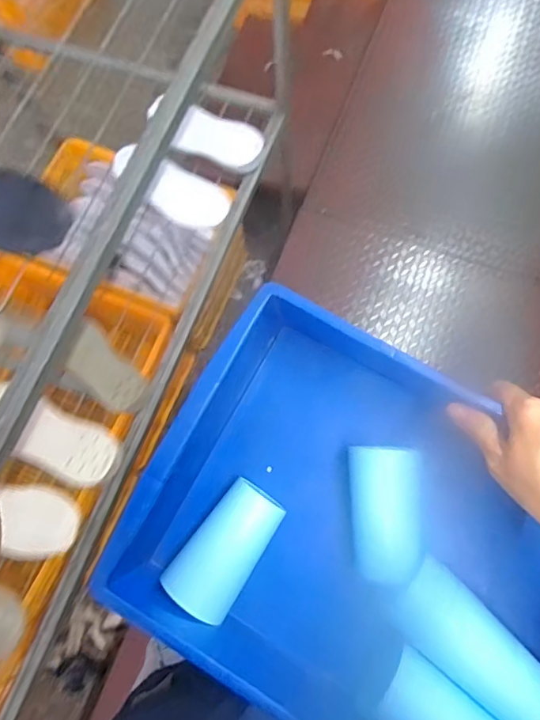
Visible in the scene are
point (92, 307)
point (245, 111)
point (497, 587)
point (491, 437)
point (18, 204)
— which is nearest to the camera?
point (491, 437)

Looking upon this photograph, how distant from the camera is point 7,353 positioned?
62.0 cm

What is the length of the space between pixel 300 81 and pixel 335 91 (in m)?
0.12

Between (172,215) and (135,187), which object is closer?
(135,187)

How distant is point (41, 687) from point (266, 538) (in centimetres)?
157.1

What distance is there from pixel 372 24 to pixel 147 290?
117.8cm

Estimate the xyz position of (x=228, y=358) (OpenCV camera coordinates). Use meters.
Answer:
(-0.032, -0.003, 0.410)

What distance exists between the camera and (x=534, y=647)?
40.3 centimetres

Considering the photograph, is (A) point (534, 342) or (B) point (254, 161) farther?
(A) point (534, 342)

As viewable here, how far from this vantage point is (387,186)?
1509 mm

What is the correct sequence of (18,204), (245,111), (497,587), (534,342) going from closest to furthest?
(497,587) < (18,204) < (245,111) < (534,342)

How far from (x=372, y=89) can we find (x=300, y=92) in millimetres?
234

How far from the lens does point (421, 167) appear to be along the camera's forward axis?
1.51m

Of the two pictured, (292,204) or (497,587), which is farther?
(292,204)

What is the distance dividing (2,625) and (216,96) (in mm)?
1172

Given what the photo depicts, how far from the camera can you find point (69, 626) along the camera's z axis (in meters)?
1.62

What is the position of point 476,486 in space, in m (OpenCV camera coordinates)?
(0.175, 0.105, 0.437)

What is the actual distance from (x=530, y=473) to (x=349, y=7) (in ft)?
6.43

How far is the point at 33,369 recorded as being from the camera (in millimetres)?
604

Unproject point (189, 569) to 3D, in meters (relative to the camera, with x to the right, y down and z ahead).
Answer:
(-0.065, 0.170, 0.431)

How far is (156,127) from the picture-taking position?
68.7 centimetres

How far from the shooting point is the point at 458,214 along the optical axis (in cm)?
147.7

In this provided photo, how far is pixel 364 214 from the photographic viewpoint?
4.921 ft
